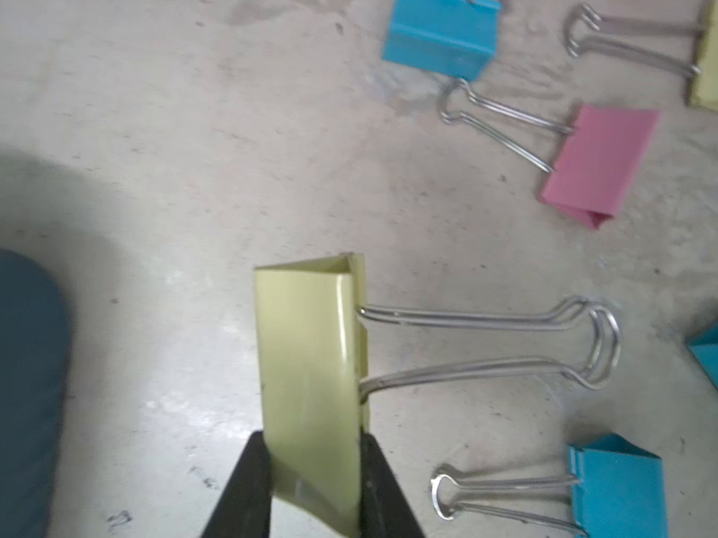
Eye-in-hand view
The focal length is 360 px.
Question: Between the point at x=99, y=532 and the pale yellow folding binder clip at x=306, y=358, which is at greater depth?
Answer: the point at x=99, y=532

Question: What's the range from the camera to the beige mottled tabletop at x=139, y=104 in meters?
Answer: The depth is 0.179 meters.

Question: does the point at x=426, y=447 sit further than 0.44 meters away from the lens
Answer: No.

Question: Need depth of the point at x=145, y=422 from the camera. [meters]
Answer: The depth is 0.179 meters.

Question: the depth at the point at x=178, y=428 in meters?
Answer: 0.181 meters.

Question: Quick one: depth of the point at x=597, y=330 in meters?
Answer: 0.202 meters from the camera.

